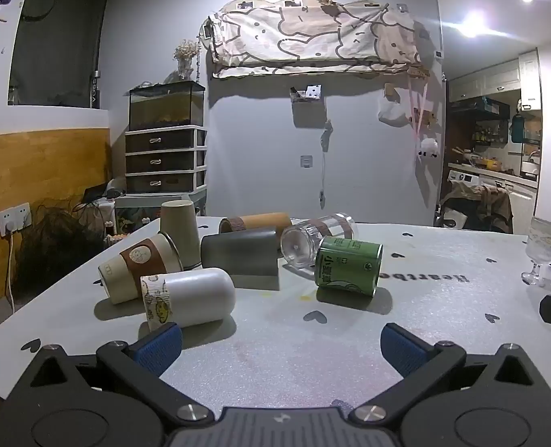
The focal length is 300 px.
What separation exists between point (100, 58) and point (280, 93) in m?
1.043

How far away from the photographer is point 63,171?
40.78 inches

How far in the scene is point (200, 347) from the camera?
11.19 inches

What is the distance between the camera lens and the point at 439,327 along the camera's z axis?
31.3 centimetres

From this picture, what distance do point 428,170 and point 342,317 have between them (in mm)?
1215

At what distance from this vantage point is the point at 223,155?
1.377 metres

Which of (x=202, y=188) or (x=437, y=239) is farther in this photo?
(x=202, y=188)

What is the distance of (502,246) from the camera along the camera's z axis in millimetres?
629

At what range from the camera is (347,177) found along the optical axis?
53.25 inches

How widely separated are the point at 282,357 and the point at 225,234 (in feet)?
0.733

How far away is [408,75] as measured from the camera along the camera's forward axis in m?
1.176

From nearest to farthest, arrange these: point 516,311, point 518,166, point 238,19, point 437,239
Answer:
point 516,311 < point 437,239 < point 238,19 < point 518,166

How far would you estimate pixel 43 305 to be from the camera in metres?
0.328

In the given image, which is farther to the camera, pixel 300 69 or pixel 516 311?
pixel 300 69

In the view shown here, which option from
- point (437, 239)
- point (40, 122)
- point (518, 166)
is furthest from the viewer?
point (518, 166)

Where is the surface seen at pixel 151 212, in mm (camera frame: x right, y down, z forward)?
(-503, -54, 1153)

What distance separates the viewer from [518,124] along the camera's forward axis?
7.108 ft

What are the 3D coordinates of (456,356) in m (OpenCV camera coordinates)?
(0.058, 0.041, 0.076)

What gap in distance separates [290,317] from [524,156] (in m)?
2.578

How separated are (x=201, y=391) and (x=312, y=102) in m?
1.281

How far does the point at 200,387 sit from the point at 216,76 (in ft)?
4.345

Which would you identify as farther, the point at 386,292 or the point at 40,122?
the point at 40,122

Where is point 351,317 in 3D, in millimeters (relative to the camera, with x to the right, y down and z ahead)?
(93, 114, 345)
